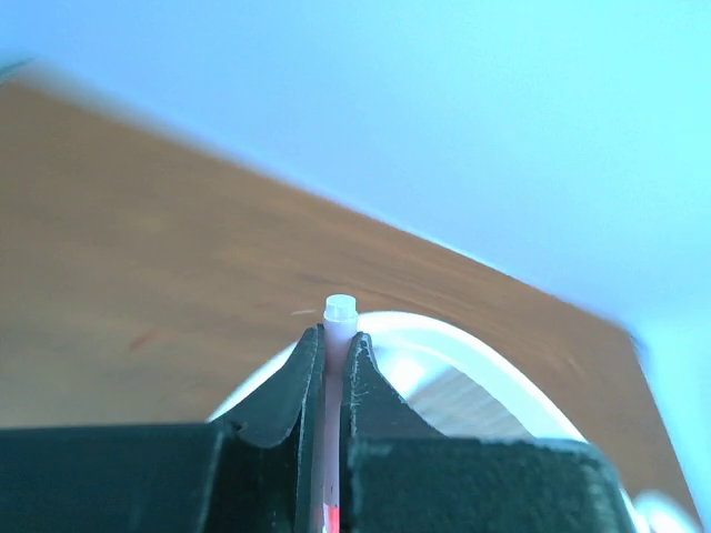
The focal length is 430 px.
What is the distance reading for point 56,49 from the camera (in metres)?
0.469

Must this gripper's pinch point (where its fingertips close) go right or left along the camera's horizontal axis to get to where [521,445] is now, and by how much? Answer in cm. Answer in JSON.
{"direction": "right", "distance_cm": 2.0}

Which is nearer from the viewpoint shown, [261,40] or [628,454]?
[261,40]

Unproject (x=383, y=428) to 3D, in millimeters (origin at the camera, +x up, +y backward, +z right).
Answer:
(-12, -34, 2)

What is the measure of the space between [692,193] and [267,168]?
26.05 inches

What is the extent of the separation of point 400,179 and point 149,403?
428 mm

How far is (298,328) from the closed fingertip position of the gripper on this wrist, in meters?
0.374

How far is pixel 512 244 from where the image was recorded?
0.753 metres

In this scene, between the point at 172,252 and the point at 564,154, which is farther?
the point at 564,154

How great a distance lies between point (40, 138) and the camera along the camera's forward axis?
1.648ft

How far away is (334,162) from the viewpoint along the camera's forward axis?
602 millimetres

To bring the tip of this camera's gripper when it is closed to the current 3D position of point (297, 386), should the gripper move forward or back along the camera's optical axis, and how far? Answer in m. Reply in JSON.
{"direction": "back", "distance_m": 0.055}

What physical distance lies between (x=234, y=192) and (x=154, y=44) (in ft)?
0.640

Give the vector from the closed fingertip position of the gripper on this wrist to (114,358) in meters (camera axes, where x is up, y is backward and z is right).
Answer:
(-0.058, -0.253, -0.223)

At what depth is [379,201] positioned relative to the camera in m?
0.661

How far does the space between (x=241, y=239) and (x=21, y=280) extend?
229mm

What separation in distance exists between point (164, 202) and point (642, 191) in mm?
698

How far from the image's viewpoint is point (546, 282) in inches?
32.96

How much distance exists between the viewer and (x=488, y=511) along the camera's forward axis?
0.097 feet

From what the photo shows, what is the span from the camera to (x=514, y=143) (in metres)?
0.591

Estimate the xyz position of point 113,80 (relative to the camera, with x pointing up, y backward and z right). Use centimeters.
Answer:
(22.1, -49.8, -28.9)

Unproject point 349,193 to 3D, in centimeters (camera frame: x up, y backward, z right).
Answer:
(11.4, -64.6, -2.0)

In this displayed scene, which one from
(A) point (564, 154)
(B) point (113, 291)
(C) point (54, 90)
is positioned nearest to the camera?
(B) point (113, 291)

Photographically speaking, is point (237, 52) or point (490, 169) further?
point (490, 169)

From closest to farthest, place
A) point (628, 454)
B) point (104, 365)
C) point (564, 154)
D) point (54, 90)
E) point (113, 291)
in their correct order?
1. point (104, 365)
2. point (113, 291)
3. point (54, 90)
4. point (564, 154)
5. point (628, 454)

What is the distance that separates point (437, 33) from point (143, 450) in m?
0.531

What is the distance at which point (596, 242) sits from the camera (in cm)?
75.9
